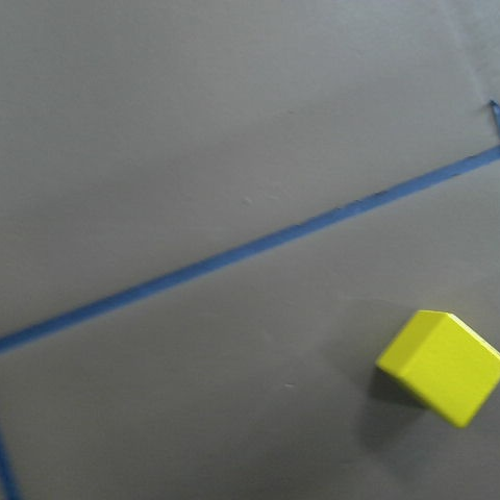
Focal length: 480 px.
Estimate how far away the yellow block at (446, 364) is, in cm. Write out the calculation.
True span: about 6.6 cm
Edge pixels: (402, 329), (487, 397)
Apparent span = sqrt((487 - 402)^2 + (397 - 329)^2) = 109 px
Distance = focal length * true span / apparent span = 480 * 6.6 / 109 = 29.1 cm
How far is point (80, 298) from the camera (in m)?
0.322
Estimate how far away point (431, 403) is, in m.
0.285
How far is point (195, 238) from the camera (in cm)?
33.2
